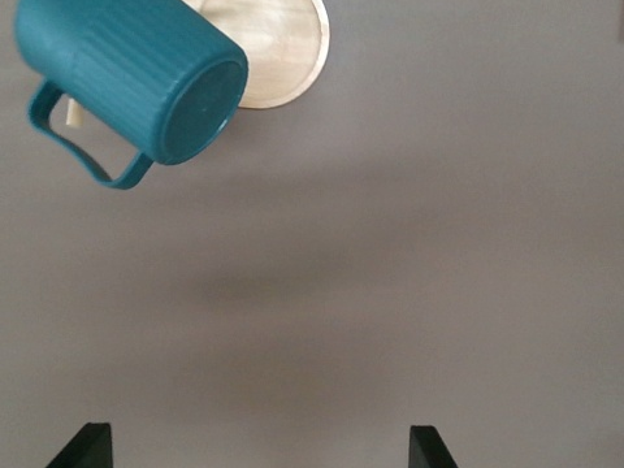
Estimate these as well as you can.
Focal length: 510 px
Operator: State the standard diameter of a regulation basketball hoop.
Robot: 18 inches (about 46 cm)
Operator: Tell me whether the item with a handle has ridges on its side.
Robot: Yes, its side has ridges running along it.
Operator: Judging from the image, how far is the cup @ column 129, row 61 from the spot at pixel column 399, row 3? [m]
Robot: 0.341 m
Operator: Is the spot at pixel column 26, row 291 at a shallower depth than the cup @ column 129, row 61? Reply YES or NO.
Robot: NO
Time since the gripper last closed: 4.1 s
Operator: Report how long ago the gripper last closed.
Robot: 4.1 seconds
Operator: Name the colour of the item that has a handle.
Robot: It is teal blue.
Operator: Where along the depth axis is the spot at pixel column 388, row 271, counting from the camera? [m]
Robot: 0.573 m
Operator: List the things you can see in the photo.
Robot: There is a teal mug, a round light wooden piece, a small pale wooden piece seen through the mug's handle, and two black gripper fingers on a plain greyish background.
